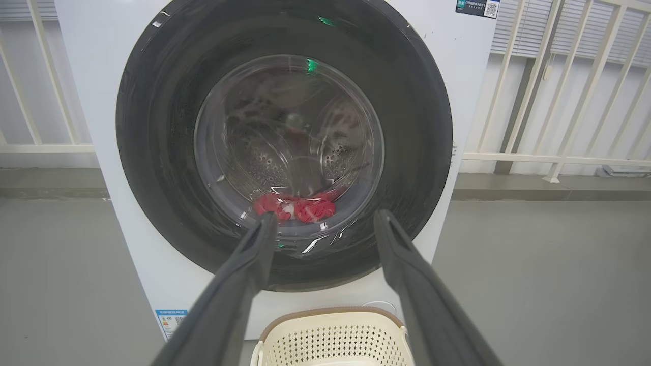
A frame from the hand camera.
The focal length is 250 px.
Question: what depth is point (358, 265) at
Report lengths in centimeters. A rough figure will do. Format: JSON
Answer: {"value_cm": 45}

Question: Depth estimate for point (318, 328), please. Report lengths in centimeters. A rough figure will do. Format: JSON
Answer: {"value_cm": 54}

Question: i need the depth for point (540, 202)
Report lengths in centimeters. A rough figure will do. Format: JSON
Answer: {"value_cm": 142}

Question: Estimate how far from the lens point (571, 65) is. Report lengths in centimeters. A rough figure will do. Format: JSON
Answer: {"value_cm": 126}

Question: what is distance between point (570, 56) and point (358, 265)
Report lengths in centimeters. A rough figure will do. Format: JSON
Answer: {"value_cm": 167}

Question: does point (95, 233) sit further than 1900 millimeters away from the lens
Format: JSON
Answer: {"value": false}

